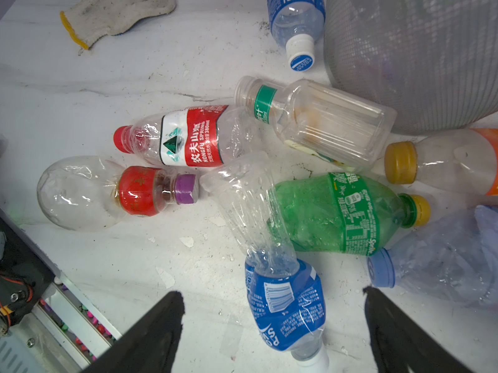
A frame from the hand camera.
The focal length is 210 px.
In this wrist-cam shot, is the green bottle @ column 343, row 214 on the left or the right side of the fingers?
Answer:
Right.
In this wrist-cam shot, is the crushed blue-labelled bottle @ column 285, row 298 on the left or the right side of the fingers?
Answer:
Right.
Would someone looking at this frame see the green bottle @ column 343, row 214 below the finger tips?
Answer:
No.
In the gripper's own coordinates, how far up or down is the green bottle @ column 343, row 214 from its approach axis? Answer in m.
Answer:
Down: 0.021 m.
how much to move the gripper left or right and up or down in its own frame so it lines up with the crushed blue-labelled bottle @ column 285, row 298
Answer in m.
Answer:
Right: 0.014 m, then down: 0.071 m.
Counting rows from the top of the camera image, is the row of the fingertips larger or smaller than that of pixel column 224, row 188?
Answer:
Larger.
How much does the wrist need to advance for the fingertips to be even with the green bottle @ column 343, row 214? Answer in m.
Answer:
0.091 m.
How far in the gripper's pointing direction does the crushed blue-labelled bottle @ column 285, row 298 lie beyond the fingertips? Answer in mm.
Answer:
51 mm.
